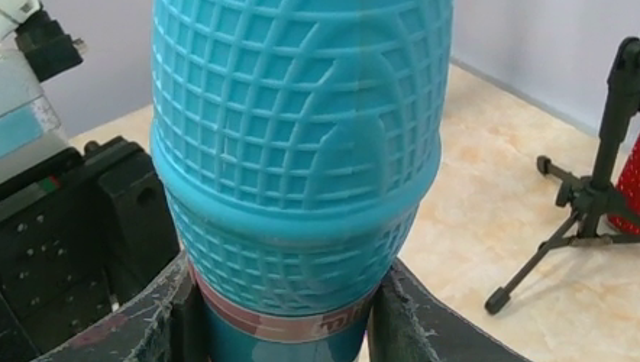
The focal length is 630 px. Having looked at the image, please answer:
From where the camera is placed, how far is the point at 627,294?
502 millimetres

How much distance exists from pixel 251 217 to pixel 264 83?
2.0 cm

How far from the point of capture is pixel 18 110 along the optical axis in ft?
0.520

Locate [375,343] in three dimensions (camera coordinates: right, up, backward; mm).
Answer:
(11, -33, -126)

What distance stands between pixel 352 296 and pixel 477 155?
0.572 m

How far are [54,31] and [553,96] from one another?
0.651m

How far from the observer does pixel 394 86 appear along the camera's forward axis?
76 millimetres

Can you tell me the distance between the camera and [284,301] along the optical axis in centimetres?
9.9

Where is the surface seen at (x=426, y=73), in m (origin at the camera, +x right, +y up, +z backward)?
(0.013, 0.014, -0.080)

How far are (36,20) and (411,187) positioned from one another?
130mm

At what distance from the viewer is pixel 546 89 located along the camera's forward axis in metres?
0.729

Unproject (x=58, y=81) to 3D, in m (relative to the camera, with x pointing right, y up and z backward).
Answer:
(-0.319, 0.121, -0.754)

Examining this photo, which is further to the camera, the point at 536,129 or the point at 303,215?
the point at 536,129

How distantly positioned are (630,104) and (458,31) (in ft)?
1.316

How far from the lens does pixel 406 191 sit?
8.8 centimetres

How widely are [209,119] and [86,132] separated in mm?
776

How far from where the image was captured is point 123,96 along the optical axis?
809mm

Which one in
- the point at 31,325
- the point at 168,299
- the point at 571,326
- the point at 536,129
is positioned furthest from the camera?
the point at 536,129

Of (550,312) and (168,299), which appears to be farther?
(550,312)

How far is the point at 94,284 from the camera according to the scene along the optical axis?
22.9 cm

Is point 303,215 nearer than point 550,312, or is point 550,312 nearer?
point 303,215

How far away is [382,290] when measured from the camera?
0.379 ft

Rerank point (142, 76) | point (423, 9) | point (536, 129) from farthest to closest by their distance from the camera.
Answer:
point (142, 76), point (536, 129), point (423, 9)
